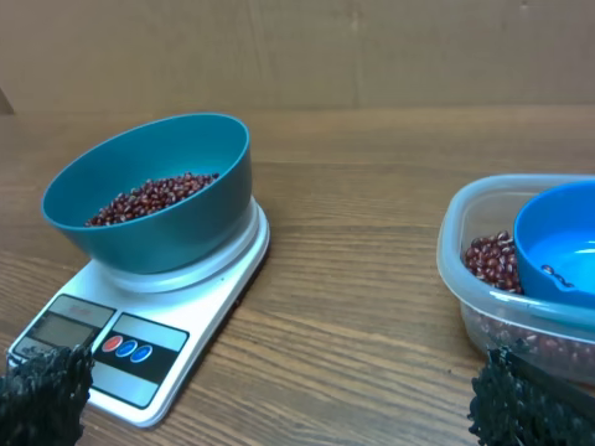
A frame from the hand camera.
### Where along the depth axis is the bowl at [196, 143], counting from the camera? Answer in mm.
Roughly 385 mm

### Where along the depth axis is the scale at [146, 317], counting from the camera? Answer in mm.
Roughly 297 mm

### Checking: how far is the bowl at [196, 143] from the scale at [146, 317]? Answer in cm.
Roughly 17.1 cm

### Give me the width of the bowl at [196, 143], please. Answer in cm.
Roughly 13.5 cm

